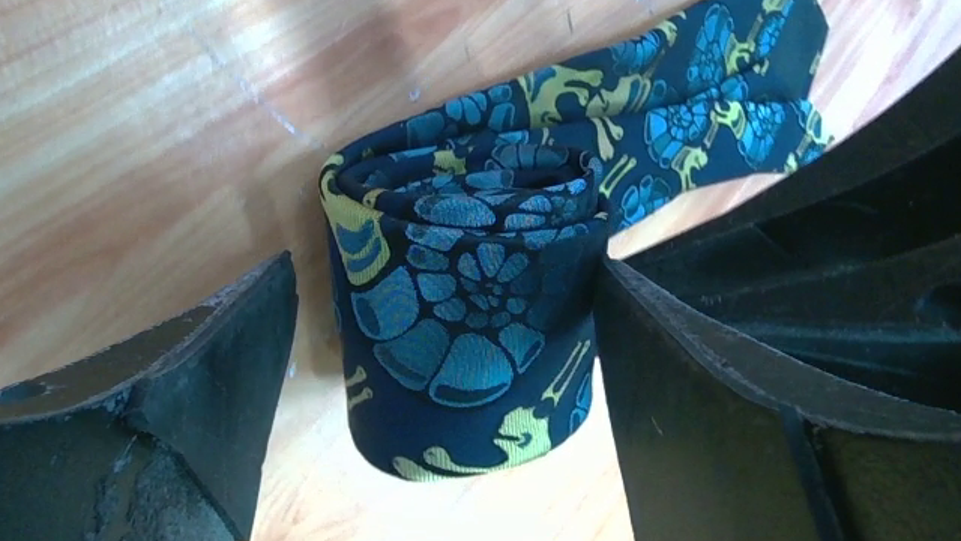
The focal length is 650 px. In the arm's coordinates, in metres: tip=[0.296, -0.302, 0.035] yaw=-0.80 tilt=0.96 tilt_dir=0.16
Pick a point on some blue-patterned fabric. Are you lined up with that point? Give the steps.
Blue-patterned fabric: pixel (479, 199)
Where the gripper would land if it went straight down: (444, 269)
Error right in the picture: about -0.005 m, ignoring height (the point only appears right of the landing spot because of the viewpoint)
Error up in the picture: about 0.018 m
Picture right, in the arm's axes = (cos(yaw), sin(yaw)) = (cos(-0.80), sin(-0.80)) = (0.697, -0.717)
Picture up, in the arm's axes = (-sin(yaw), cos(yaw)) = (0.717, 0.697)
Move = error right * picture right + error up * picture up = -0.005 * (0.697, -0.717) + 0.018 * (0.717, 0.697) = (0.009, 0.016) m
Target = tip + move = (0.296, -0.302) + (0.009, 0.016) = (0.305, -0.286) m
Distance to move = sqrt(0.009^2 + 0.016^2) = 0.018 m
Lined up (within 0.02 m)? 0.018 < 0.02, so yes
